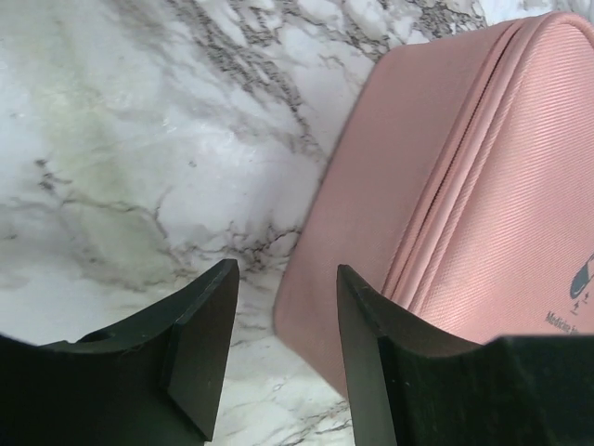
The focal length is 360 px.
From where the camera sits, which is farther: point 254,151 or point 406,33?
point 406,33

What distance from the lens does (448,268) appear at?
0.511 feet

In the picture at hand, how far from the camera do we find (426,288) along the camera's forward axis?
0.503 feet

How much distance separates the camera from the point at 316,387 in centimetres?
26.9

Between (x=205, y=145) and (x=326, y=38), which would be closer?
(x=205, y=145)

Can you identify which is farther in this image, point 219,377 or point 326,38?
point 326,38

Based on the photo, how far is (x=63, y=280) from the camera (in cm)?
17.2

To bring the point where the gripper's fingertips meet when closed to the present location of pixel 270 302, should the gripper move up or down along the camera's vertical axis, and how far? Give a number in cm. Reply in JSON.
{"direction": "down", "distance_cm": 2.9}

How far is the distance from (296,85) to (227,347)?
5.98 inches

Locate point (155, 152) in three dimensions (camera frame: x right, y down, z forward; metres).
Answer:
(-0.072, -0.037, 0.181)

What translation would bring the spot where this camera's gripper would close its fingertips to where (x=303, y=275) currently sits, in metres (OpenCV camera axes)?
(0.009, 0.010, 0.069)

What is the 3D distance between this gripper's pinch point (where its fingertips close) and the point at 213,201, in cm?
7.4

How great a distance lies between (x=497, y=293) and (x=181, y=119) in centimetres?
17.9

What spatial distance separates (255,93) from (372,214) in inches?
3.64

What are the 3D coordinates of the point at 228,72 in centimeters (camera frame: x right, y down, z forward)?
(-3.7, -8.1, 19.1)

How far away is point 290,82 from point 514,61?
0.371 ft

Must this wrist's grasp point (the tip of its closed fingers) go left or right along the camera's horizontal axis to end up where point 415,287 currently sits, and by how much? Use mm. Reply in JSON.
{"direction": "right", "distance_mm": 55}

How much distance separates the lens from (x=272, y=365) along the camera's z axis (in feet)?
0.801

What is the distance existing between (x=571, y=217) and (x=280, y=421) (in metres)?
0.225

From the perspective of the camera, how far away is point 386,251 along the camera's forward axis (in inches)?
6.72

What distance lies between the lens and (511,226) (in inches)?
6.70

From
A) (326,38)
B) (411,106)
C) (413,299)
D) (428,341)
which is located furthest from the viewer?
(326,38)

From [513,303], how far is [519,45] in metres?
0.124

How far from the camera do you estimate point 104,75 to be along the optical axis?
6.43 inches

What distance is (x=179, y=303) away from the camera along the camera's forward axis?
97mm

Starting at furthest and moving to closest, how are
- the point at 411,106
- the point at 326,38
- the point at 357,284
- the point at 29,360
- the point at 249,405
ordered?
the point at 249,405 → the point at 326,38 → the point at 411,106 → the point at 357,284 → the point at 29,360

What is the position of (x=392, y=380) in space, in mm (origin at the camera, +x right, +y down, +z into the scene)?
(16, 26, 62)
